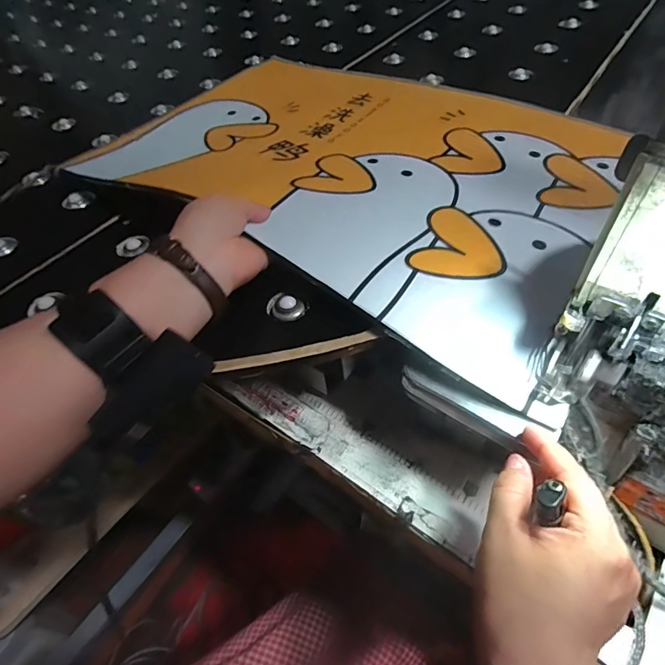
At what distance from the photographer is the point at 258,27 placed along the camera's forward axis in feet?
2.739

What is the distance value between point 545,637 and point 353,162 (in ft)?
1.354

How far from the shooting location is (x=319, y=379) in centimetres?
38.8

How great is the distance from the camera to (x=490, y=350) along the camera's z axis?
307 millimetres

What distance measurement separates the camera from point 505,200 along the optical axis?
0.404 m

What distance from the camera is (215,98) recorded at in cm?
61.1

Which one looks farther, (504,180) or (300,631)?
(300,631)

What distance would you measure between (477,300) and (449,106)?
0.310 metres

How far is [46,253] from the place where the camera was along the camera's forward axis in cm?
43.3

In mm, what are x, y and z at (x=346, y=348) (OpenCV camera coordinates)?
(10, 12, 322)

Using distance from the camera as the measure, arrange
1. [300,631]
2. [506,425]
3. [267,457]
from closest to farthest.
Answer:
1. [506,425]
2. [300,631]
3. [267,457]

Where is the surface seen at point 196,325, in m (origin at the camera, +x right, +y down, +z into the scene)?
(-0.093, -0.005, 0.295)

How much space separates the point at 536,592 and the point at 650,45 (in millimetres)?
1751

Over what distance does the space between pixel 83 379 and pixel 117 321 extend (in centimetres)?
3.9

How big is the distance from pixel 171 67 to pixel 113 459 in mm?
657

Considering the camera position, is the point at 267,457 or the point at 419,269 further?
the point at 267,457

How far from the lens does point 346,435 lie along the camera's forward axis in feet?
1.292

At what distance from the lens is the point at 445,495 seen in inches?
13.87

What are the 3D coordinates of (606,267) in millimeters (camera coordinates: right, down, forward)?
(150, -35, 237)

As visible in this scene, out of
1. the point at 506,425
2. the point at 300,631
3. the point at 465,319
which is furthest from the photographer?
the point at 300,631

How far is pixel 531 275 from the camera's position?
1.122 ft

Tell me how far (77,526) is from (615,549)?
0.745 metres

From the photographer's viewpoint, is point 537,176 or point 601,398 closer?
point 601,398
